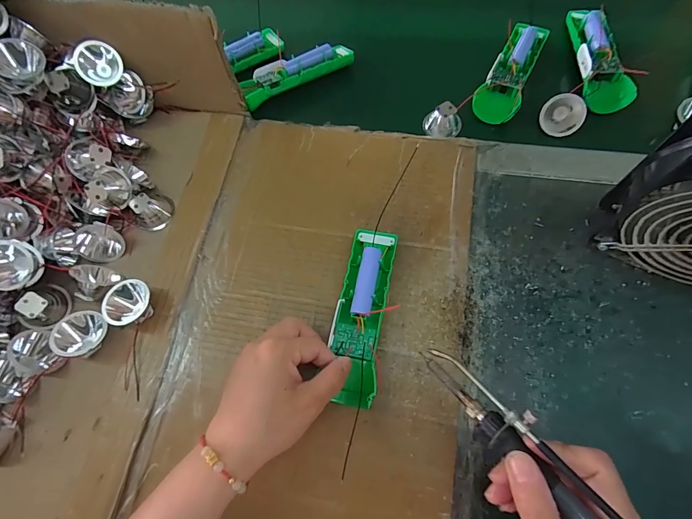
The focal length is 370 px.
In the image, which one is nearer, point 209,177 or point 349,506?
point 349,506

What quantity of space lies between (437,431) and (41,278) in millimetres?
391

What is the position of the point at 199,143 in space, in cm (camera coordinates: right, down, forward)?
(-16.8, -13.3, 42.1)

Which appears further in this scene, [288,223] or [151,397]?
[288,223]

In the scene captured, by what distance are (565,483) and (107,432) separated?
1.133 feet

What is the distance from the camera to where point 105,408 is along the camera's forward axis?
1.043 ft

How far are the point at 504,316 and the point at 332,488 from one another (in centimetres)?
21.2

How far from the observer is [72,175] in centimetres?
36.0

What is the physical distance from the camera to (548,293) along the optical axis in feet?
1.126

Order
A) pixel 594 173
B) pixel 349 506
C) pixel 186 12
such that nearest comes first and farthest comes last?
pixel 349 506 < pixel 186 12 < pixel 594 173

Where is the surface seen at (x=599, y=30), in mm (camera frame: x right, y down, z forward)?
(274, -248, 397)

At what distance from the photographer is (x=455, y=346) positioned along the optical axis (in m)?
0.331

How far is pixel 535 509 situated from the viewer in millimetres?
213

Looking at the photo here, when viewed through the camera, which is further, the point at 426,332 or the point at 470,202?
the point at 470,202

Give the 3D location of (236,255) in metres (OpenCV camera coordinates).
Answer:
(-0.112, -0.004, 0.379)

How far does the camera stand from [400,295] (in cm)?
35.1

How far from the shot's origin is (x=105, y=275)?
0.359 metres

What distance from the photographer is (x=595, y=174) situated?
37.2cm

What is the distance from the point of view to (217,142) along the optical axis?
0.421 metres

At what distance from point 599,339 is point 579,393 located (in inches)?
2.04

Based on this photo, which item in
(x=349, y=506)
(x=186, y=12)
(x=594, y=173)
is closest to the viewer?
(x=349, y=506)

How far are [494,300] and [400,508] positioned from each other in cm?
19.4

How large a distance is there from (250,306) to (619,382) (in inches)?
13.11
